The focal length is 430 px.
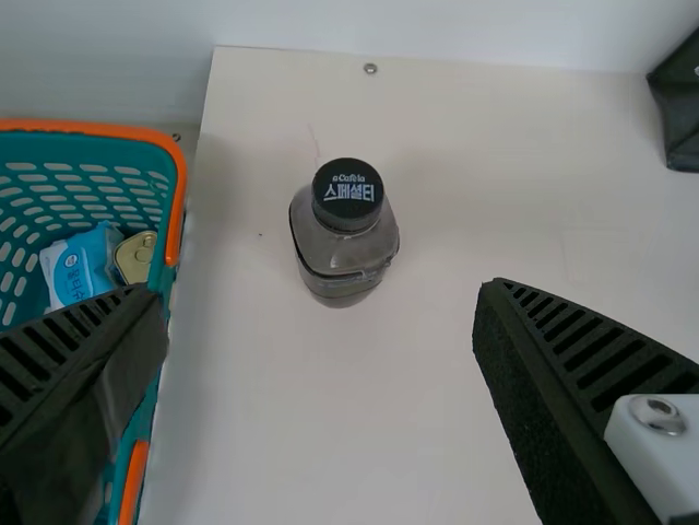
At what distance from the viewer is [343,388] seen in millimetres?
350

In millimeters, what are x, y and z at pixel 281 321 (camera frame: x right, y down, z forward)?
(-59, 56, 366)

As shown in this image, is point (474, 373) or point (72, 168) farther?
point (72, 168)

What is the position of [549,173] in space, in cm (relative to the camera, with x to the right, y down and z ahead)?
(20.2, -8.3, 42.8)

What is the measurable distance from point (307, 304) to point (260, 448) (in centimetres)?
12.0

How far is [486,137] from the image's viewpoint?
43.8 centimetres

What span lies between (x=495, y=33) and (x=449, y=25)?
4.9 cm

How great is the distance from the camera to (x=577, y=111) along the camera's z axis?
0.456 metres

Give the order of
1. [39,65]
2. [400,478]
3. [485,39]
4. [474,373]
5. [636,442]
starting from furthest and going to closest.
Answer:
[39,65] > [485,39] > [474,373] > [400,478] > [636,442]

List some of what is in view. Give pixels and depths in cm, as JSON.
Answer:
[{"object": "bottle", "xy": [344, 246], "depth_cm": 24.7}, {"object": "blue packet", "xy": [82, 268], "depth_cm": 45.2}]

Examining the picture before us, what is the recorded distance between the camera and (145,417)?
0.302m

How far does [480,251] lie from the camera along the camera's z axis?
1.301 feet

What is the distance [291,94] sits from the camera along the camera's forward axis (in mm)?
442

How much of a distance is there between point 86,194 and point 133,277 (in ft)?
0.329

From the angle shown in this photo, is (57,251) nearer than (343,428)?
No

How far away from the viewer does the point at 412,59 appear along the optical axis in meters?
0.465

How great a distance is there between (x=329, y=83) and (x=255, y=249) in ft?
0.648

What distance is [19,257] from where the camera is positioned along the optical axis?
472 millimetres
